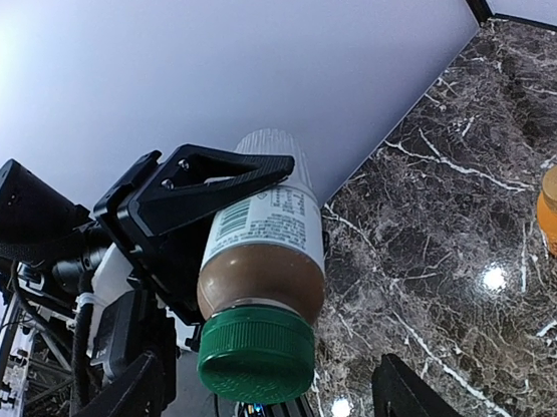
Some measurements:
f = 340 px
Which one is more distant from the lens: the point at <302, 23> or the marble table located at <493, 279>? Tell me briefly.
My answer is the point at <302, 23>.
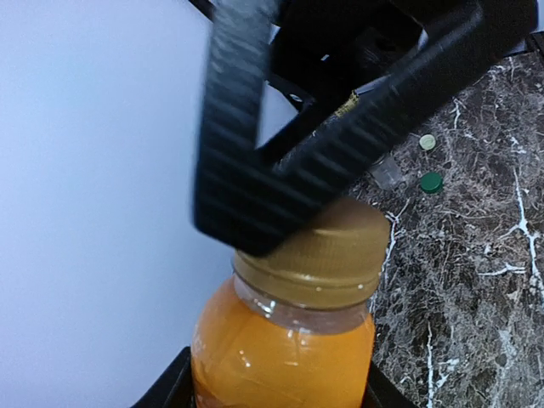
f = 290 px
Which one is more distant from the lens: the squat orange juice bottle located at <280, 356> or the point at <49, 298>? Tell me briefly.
My answer is the point at <49, 298>.
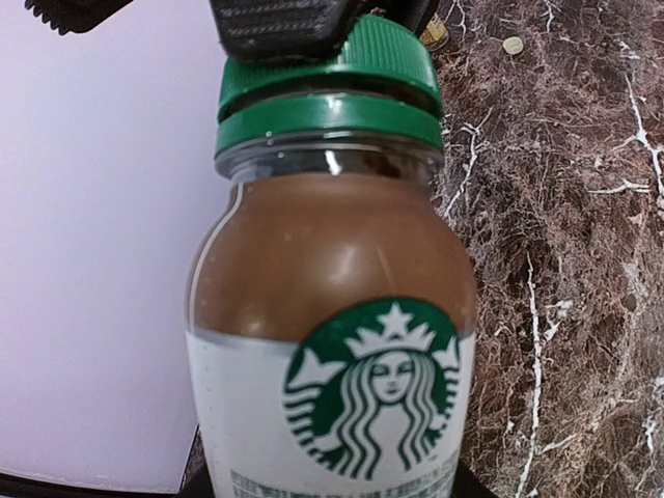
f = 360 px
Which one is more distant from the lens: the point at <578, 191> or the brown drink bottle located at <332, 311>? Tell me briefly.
My answer is the point at <578, 191>.
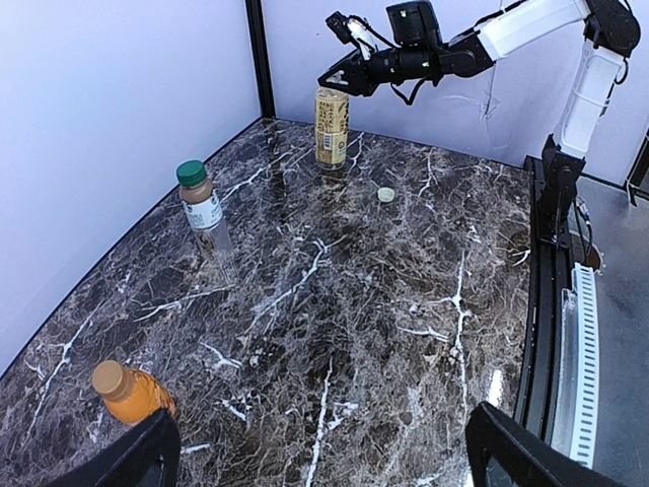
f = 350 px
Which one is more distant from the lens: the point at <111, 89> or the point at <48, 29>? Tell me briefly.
My answer is the point at <111, 89>.
